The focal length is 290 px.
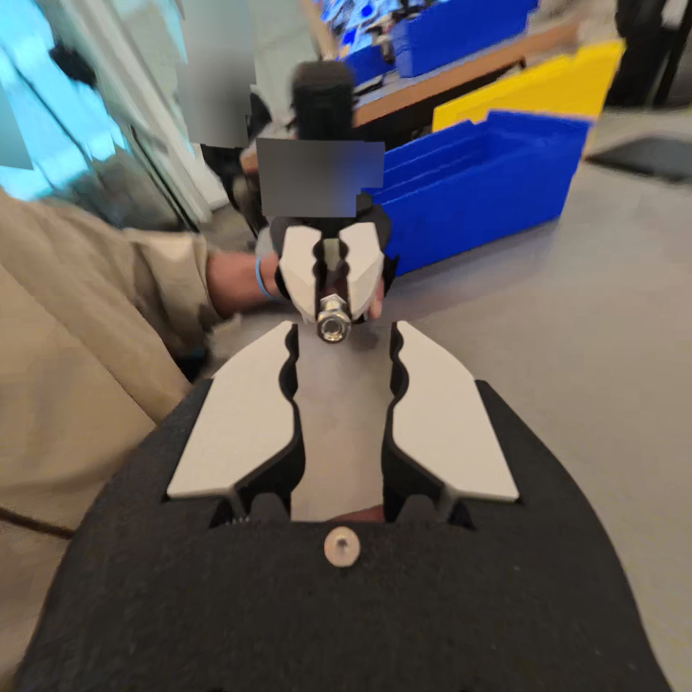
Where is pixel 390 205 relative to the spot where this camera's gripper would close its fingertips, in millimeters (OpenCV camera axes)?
(49, -145, 175)

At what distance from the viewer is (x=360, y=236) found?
214 mm

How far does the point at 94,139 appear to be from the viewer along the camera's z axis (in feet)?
11.646

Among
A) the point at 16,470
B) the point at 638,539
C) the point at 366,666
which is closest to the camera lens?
the point at 366,666

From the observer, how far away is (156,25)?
3.365 meters

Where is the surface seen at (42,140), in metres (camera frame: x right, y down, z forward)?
(-3.547, -2.398, 3.391)

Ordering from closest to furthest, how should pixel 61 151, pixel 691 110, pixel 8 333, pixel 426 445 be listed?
pixel 426 445
pixel 8 333
pixel 691 110
pixel 61 151

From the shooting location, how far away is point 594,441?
0.187m

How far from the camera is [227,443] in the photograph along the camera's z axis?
72mm

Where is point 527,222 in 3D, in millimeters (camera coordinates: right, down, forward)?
(229, -156, 367)

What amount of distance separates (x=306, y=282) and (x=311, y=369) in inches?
6.17

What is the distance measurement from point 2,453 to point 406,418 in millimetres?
310

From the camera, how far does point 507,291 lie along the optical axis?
30.8 centimetres

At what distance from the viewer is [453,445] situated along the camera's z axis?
71mm

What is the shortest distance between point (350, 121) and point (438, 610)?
0.855ft

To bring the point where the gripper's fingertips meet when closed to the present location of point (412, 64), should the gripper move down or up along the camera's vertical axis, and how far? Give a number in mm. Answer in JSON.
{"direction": "up", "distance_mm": 665}

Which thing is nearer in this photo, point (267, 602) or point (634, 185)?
point (267, 602)

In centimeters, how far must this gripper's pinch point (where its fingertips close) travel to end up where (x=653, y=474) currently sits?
19.6

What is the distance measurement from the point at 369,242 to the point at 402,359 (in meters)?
0.133

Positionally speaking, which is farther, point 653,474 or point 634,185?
point 634,185

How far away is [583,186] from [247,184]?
194.0 centimetres

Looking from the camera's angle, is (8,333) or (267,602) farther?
(8,333)

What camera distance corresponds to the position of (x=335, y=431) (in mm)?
257

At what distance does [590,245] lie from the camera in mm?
317

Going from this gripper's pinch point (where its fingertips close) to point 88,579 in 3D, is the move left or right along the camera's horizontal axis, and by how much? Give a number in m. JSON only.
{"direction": "left", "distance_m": 0.043}

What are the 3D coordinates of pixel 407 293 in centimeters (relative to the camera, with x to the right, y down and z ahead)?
(7.7, -6.5, 36.2)

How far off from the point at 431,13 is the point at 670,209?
0.678m
